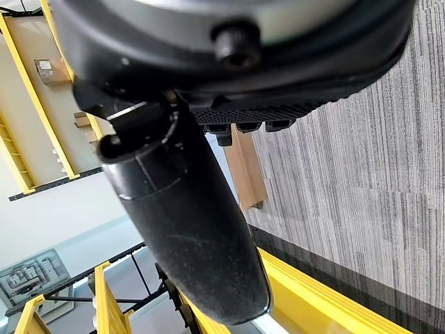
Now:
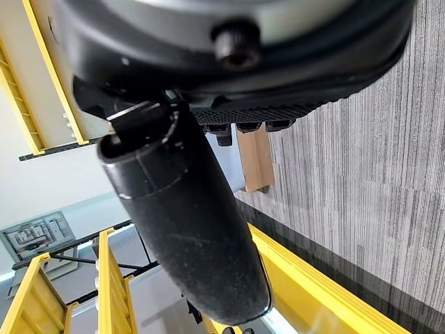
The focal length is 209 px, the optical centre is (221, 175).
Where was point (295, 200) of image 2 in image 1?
[290, 212]
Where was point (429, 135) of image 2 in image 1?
[405, 139]
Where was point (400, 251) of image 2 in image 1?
[397, 254]
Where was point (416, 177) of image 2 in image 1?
[400, 179]
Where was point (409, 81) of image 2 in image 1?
[378, 92]
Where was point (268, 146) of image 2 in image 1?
[257, 162]
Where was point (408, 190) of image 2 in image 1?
[395, 193]
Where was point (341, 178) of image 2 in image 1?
[331, 187]
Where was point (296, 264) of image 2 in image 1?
[299, 278]
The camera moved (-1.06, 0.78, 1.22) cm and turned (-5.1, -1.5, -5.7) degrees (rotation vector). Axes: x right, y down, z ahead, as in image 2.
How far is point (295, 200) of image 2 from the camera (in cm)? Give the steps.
In image 1: (290, 212)
Lens distortion: small
With the camera's turn undone = (290, 212) rotated by (5.1, 1.5, 5.7) degrees = (292, 200)
Parallax in x = 292 - 295 = -3 px, too small to triangulate
Depth ≈ 101.8 cm
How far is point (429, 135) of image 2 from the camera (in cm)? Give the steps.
In image 1: (405, 139)
Lens distortion: small
With the camera's turn undone = (405, 139) rotated by (5.1, 1.5, 5.7) degrees = (422, 138)
Parallax in x = 422 - 429 = -7 px, too small to triangulate
Depth ≈ 51.1 cm
